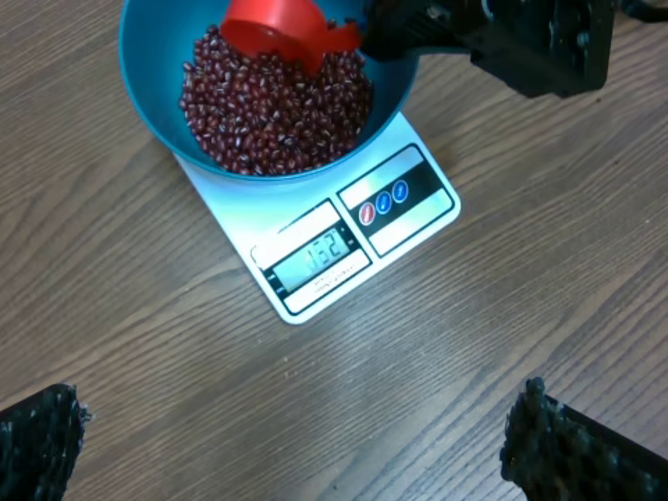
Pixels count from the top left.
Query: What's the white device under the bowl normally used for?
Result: Weighing things, like food portions
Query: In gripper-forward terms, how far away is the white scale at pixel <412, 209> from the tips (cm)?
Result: 23.0 centimeters
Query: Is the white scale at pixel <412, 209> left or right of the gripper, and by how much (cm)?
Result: Right by 7.8 centimeters
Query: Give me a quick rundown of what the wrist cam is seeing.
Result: A blue bowl of dark red beans is sitting on a white digital scale on a wood-grain surface. A black gripper-like part at the top is by a red plastic scoop or cup that's in the bowl. More black parts poke in at the bottom corners.
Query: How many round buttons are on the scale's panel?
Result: There are three round buttons.
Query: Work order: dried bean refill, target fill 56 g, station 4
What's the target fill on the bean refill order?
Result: 56 g
